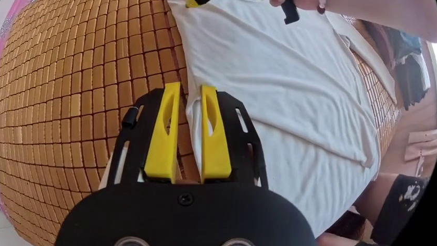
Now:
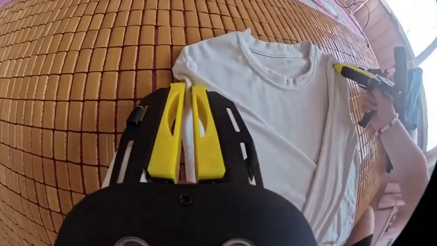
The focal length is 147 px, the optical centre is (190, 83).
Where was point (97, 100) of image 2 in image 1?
[115, 25]
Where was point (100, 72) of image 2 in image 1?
[116, 12]
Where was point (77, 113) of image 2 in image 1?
[102, 36]
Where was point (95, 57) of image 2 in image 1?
[111, 6]
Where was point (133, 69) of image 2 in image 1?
[137, 5]
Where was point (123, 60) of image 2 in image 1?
[130, 3]
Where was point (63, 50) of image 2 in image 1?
[87, 10]
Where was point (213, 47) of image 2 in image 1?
out of view
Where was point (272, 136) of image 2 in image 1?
[244, 28]
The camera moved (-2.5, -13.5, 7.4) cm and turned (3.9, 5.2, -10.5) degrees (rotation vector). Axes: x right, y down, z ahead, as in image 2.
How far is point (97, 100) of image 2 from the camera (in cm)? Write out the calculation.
Same point in image 1: (115, 25)
Lens distortion: too large to triangulate
Estimated depth ≈ 15.6 cm
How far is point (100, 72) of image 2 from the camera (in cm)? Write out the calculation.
Same point in image 1: (116, 12)
Lens distortion: too large to triangulate
Estimated depth ≈ 17.1 cm
